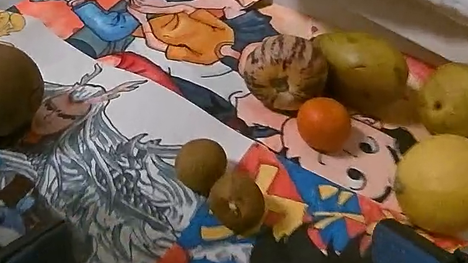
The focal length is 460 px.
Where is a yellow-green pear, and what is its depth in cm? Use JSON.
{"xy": [457, 100], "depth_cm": 28.4}
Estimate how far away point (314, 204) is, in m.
0.251
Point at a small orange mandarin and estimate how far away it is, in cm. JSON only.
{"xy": [324, 123], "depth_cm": 27.4}
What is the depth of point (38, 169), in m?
0.236
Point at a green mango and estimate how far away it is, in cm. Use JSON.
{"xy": [363, 71], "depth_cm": 29.3}
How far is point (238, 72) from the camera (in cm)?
33.6
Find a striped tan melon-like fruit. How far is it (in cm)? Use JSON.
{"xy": [284, 71], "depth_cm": 28.5}
